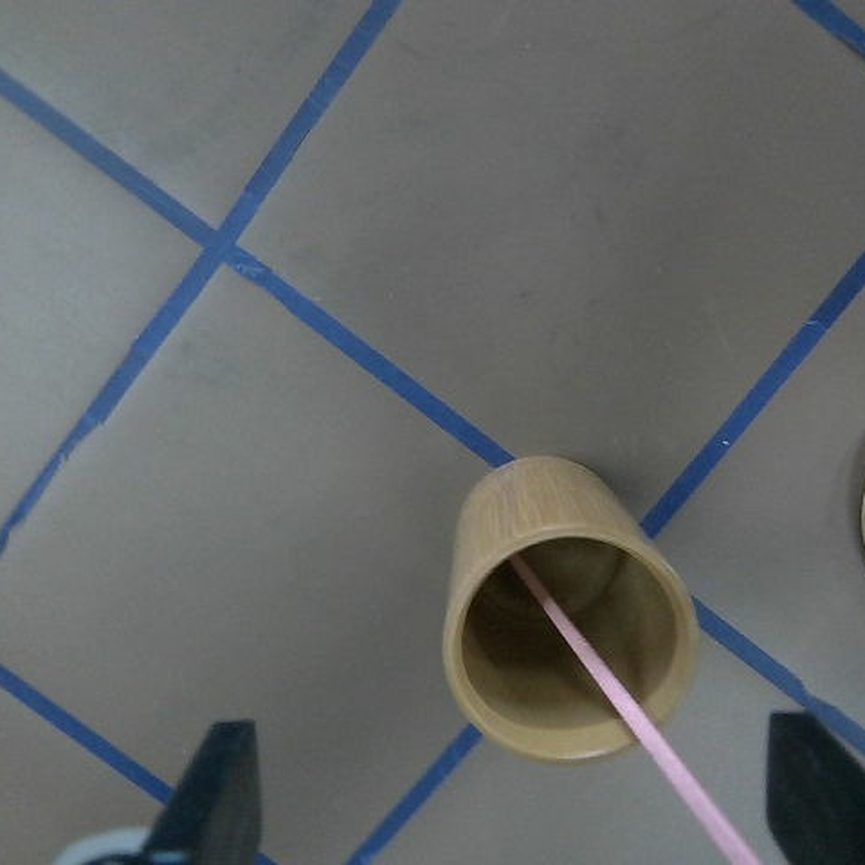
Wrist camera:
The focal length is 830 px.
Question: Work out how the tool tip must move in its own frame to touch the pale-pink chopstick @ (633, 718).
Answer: 48 mm right; 42 mm down; 103 mm forward

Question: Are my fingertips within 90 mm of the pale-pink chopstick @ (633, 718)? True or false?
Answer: false

